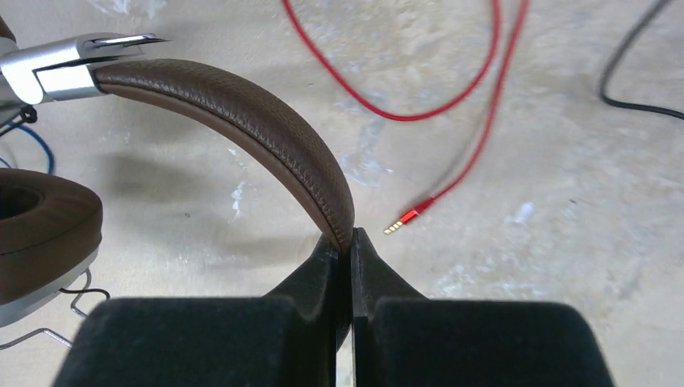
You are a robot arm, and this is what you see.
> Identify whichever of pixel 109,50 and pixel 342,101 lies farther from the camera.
That would be pixel 342,101.
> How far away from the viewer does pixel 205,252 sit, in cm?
Looks like 23.6 cm.
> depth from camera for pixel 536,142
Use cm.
About 22.0 cm from the camera.
